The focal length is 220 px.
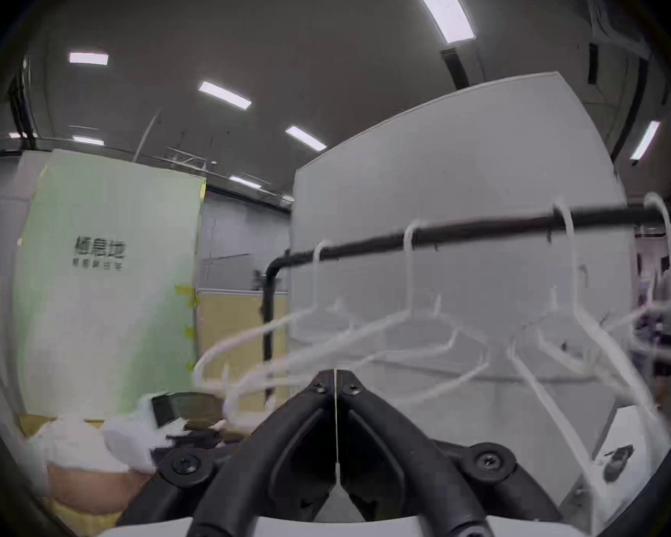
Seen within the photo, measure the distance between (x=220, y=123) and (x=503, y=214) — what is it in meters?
5.90

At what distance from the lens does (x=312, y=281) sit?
2.764ft

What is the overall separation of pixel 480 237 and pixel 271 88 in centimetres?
511.2

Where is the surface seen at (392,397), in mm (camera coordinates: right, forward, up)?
(165, 549, -375)

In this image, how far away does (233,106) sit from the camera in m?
3.66

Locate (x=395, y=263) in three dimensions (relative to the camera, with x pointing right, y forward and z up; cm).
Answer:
(17.1, 60.4, 1.6)

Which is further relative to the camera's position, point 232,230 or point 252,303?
point 232,230

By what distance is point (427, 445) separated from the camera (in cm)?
4.7

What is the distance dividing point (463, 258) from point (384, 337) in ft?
1.01

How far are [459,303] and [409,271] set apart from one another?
16.1cm

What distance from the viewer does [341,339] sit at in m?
0.70

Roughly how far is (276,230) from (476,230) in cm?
687.3

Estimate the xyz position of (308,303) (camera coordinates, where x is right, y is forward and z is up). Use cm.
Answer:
(-10.7, 84.8, -13.7)

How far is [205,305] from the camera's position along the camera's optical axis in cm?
109.3

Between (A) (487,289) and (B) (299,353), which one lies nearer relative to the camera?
(A) (487,289)

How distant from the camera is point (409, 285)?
0.56 metres

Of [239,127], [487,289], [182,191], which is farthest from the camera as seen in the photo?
[239,127]

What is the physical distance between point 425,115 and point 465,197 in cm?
32.8

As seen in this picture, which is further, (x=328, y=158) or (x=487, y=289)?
(x=328, y=158)

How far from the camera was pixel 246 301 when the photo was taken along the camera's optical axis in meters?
1.30

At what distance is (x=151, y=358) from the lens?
77.6cm

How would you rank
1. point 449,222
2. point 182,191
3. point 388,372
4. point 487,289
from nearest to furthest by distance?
point 487,289 → point 449,222 → point 388,372 → point 182,191

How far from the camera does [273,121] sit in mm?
4363
